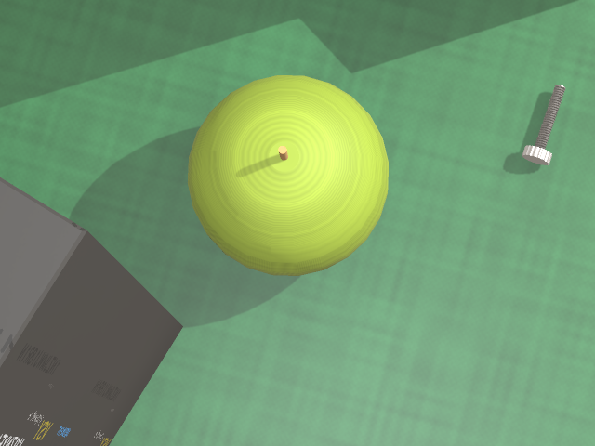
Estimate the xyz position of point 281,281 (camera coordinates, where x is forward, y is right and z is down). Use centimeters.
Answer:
(58.3, -0.6, 2.0)

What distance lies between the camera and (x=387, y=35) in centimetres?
59.6

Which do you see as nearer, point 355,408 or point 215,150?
point 215,150

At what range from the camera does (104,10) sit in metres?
0.602

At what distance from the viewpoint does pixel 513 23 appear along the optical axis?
59.5cm

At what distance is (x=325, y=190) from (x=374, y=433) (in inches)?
3.67

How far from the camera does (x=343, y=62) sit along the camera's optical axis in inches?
23.42

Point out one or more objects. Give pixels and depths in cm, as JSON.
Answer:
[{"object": "bolt", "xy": [545, 130], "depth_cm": 58.1}]

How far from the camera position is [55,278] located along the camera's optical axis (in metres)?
0.380

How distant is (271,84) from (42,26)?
10.2cm

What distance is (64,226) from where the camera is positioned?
38.2cm

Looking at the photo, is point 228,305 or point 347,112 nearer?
point 347,112

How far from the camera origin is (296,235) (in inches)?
20.98

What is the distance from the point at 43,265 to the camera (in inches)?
14.97

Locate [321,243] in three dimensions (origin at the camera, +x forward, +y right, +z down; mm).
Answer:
(537, 7, 7)

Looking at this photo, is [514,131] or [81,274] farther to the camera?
[514,131]

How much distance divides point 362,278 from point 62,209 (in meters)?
0.105

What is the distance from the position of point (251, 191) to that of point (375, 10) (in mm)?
102
